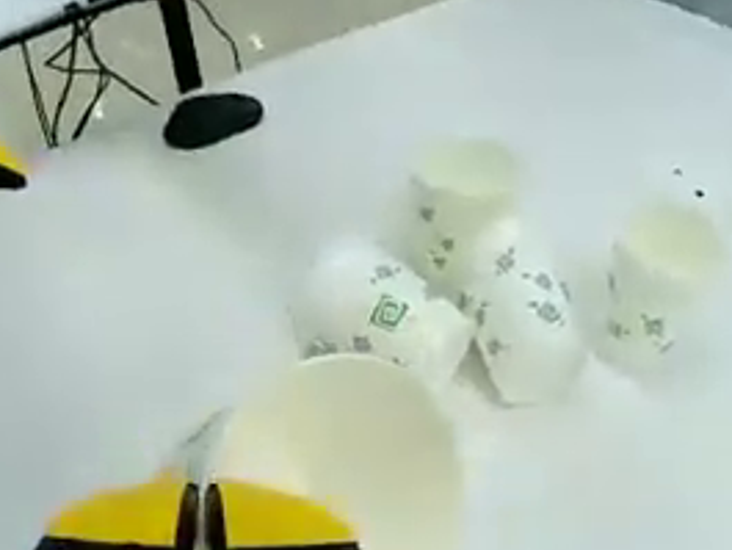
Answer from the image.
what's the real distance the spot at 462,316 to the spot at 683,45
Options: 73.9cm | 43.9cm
73.9cm
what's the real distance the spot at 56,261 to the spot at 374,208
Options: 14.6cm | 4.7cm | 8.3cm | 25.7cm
25.7cm
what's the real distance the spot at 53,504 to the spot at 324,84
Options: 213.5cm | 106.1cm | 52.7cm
52.7cm
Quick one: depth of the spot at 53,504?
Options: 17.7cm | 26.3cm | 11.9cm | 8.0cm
26.3cm
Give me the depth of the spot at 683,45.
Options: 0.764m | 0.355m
0.764m
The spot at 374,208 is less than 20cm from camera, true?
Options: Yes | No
No
